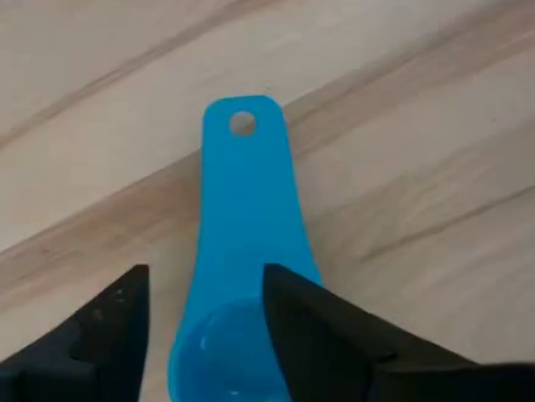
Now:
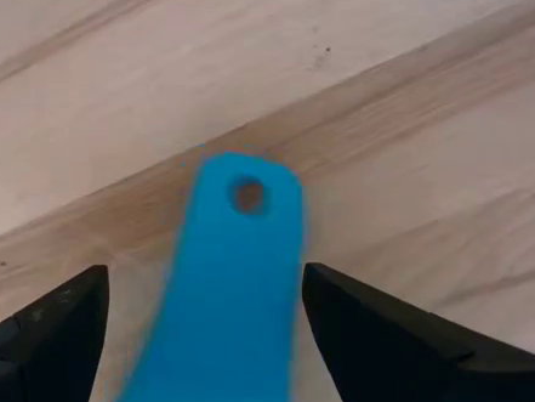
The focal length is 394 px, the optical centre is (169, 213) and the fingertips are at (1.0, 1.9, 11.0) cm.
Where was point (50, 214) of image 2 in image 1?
[82, 211]
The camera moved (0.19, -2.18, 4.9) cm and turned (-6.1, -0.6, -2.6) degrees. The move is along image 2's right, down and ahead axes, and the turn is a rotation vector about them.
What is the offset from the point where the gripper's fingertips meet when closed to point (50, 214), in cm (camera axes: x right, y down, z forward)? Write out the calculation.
Same point in image 1: (82, 211)
Lens distortion: small
Corrected for the turn = (82, 211) rotated by (6.1, 0.6, 2.6) degrees = (87, 165)
Parallax in y = 165 - 214 = -49 px
Pixels from centre = 165 - 213 = -48 px
Depth = (focal length × move down - pixels from centre × move ahead) / parallax = (394 × (-2.18) - (-48) × 4.9) / (-49) = (-858.92 - (-235.2)) / (-49) = -623.72 / (-49) = 12.7 cm
Right of the camera = (x - centre x) × depth / focal length = (50 - 169) × 12.7 / 394 = -3.8 cm
Down from the camera = (y - centre y) × depth / focal length = (214 - 213) × 12.7 / 394 = 0.0 cm
Offset = (right, down, depth) - fingertips = (-3.8, 0.0, 12.7) - (1.0, 1.9, 11.0) = (-4.8, -1.9, 1.7) cm
Between the fingers? no
